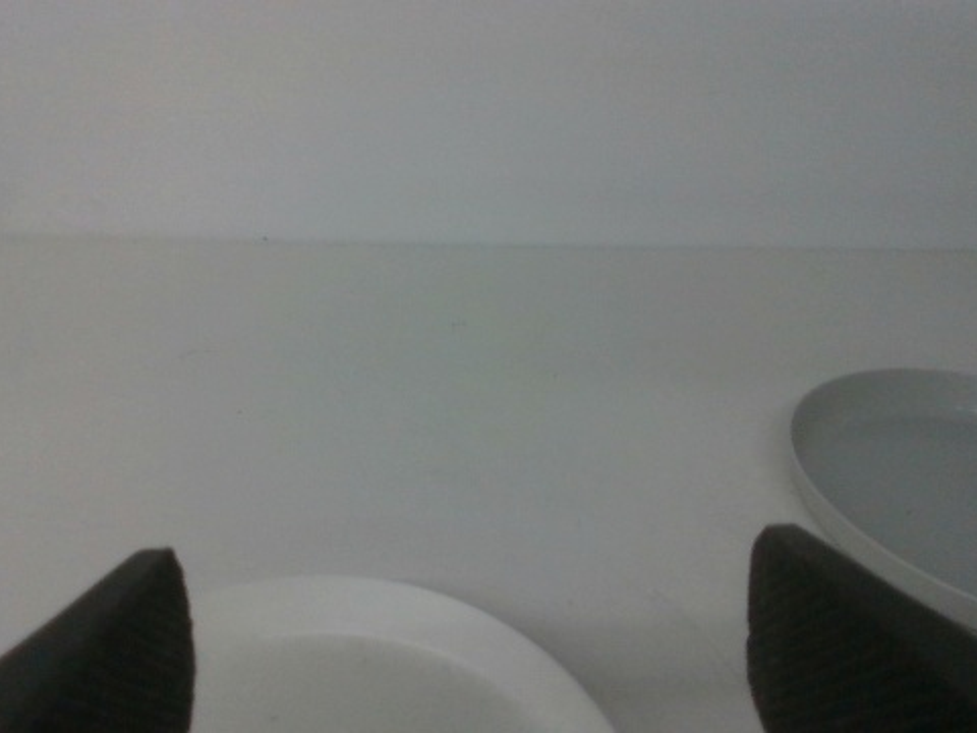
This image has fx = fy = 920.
The lateral shift required before the jaws line up with the grey bowl near column 967, row 489 is 22.8 cm to the right.
Ignoring sideways offset, the grey bowl near column 967, row 489 is ahead of the fingertips along the gripper's pointing direction by 26.0 cm.
